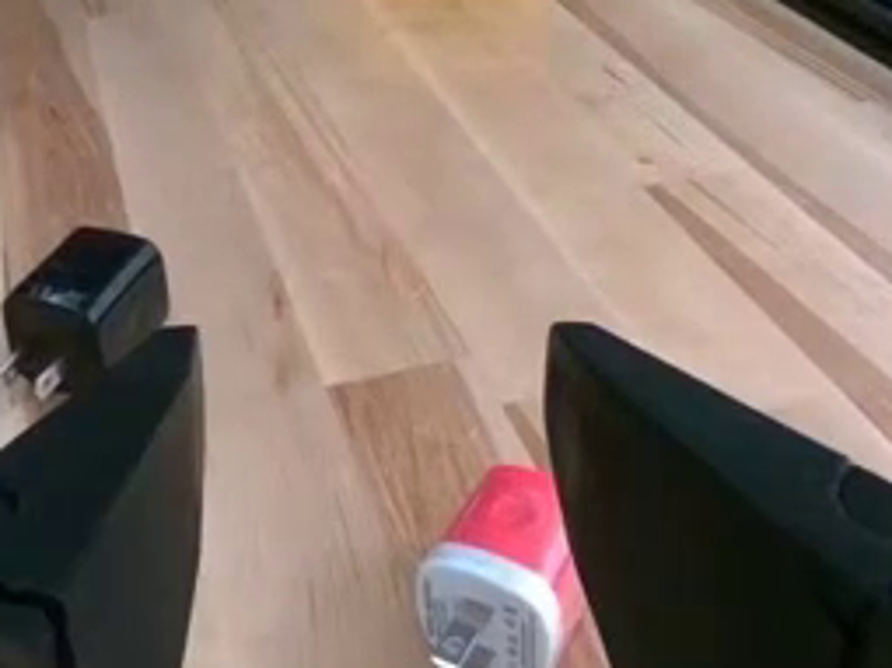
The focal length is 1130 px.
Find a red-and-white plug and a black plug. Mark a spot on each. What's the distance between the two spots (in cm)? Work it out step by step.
Red-and-white plug: at (494, 589), depth ≈ 22.1 cm
Black plug: at (82, 309), depth ≈ 30.9 cm
Difference in the image plane ≈ 10.6 cm
Depth difference = 30.9 - 22.1 = 8.8 cm
Distance = sqrt(difference in the image plane^2 + depth difference^2) = sqrt(10.6^2 + 8.8^2) = 13.8 cm
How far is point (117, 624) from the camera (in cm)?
6.9
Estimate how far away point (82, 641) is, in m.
0.062
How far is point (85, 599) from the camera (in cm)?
6.2
